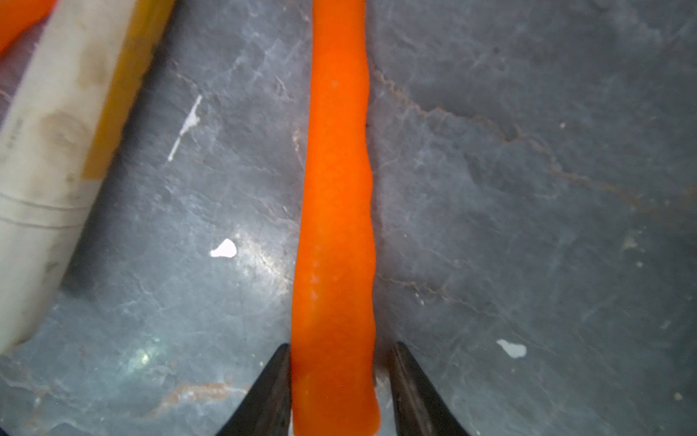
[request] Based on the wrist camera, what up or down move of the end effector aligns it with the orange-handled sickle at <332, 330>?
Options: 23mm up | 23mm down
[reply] 23mm up
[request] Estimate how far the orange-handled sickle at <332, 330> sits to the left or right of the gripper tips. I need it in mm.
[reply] 4mm left
